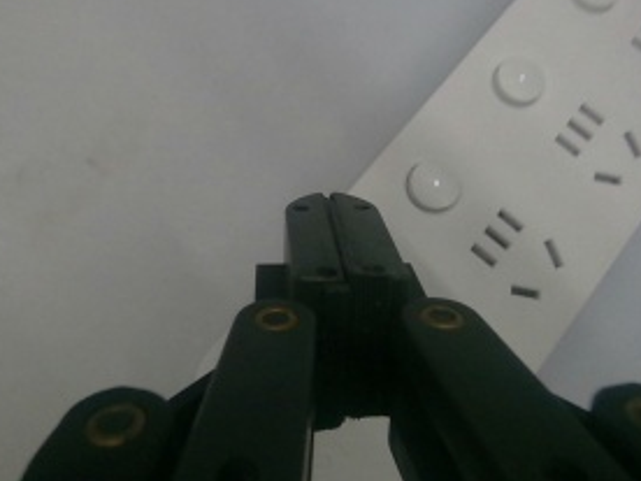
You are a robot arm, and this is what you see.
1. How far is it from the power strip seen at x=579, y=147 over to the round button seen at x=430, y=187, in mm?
My estimate is 46 mm.
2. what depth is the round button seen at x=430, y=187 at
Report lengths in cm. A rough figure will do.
I'd say 14 cm.
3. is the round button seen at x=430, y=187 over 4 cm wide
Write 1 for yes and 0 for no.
0
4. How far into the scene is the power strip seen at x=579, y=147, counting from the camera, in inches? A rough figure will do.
Somewhere near 6 in.
